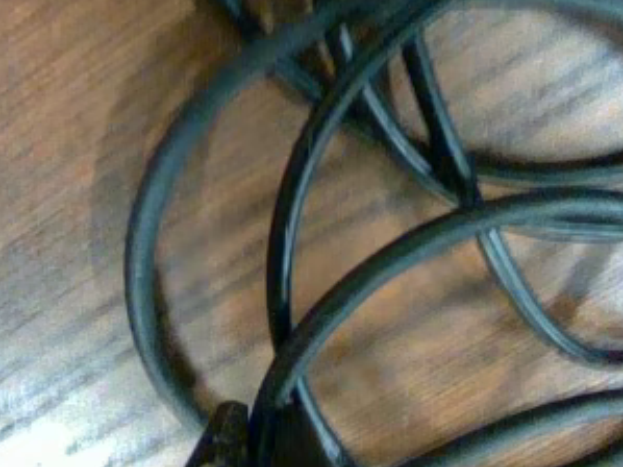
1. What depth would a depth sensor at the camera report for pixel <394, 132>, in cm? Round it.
9 centimetres.
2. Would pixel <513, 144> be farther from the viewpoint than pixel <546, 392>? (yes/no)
No.
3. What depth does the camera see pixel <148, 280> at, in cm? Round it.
10 centimetres.
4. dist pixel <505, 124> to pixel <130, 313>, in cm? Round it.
6 centimetres.
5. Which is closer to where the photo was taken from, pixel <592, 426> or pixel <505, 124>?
Pixel <505, 124>.
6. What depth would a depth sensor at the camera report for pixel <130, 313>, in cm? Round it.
10 centimetres.
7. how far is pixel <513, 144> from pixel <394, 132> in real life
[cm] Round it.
2 centimetres.
